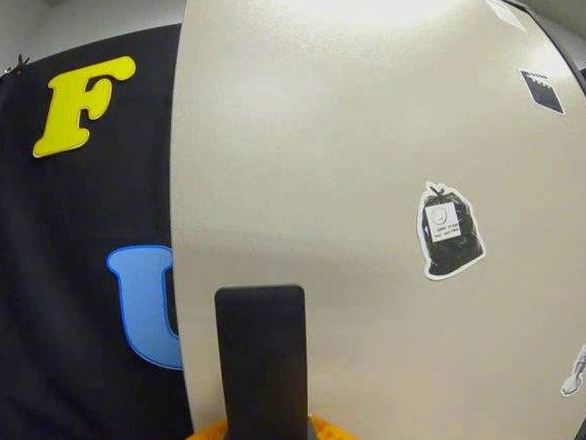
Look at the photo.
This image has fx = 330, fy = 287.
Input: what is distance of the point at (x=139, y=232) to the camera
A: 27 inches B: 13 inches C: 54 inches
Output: A
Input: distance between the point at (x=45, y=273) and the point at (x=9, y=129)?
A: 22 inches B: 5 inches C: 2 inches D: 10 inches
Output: A
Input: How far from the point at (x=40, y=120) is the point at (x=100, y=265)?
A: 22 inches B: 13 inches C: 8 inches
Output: A
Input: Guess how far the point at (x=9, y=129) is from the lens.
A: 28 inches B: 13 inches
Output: A
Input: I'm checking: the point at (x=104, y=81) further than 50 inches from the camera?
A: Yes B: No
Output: B
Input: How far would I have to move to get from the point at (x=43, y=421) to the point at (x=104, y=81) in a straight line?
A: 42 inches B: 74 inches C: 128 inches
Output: A
